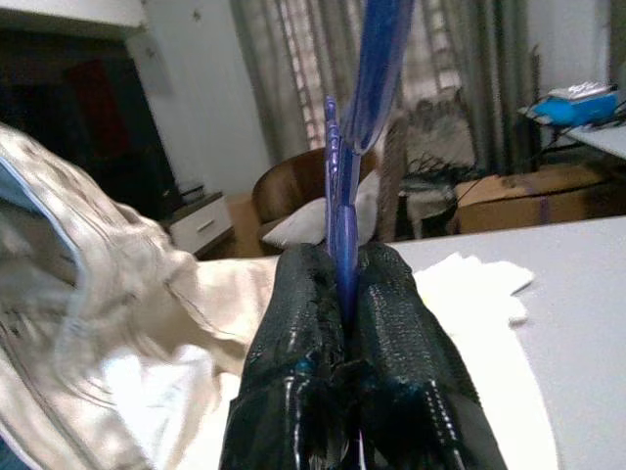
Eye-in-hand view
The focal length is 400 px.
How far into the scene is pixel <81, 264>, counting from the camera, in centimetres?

Estimated at 24.2 centimetres.

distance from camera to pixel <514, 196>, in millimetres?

It's roughly 1149 millimetres from the lens.

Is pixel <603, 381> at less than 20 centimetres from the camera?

Nope.

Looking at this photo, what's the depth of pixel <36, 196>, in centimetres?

Close to 24.0 centimetres.

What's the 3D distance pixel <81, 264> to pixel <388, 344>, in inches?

About 9.3 inches.

